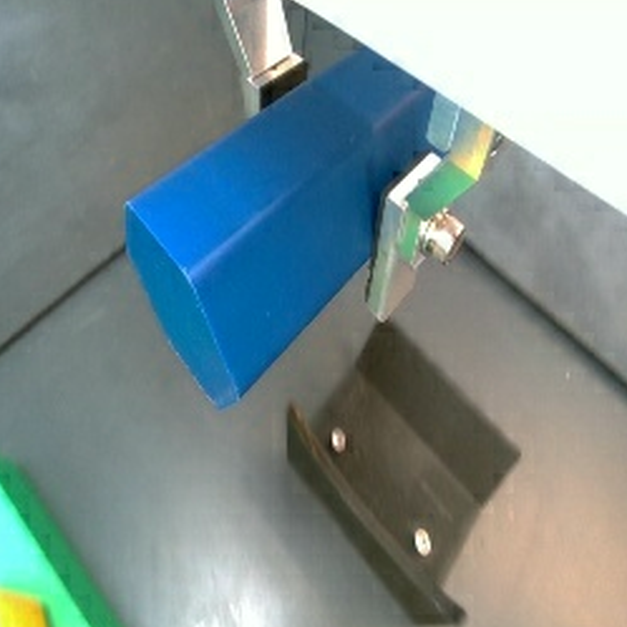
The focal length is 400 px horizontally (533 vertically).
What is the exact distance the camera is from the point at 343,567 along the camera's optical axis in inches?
10.42

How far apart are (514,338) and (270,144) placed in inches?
11.85

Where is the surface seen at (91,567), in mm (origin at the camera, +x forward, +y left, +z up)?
(255, 147, -127)

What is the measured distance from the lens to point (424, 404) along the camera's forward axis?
0.959ft

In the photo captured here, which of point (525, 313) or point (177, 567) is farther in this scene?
point (525, 313)

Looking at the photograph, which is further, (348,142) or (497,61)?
(348,142)

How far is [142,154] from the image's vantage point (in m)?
0.352

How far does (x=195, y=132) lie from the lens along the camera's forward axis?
1.239ft

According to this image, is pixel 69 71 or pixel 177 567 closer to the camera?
pixel 177 567

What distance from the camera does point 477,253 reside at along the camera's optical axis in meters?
0.370

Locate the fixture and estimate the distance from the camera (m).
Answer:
[406, 484], 0.282 m

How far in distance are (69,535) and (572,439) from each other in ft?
1.230

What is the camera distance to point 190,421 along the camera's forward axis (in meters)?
0.299

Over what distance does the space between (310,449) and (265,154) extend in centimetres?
15.3

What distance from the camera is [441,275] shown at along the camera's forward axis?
0.367 m

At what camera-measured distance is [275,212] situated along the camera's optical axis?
10.1 centimetres

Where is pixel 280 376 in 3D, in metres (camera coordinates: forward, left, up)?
(0.318, 0.026, -0.038)

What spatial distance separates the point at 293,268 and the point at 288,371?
21.5 centimetres
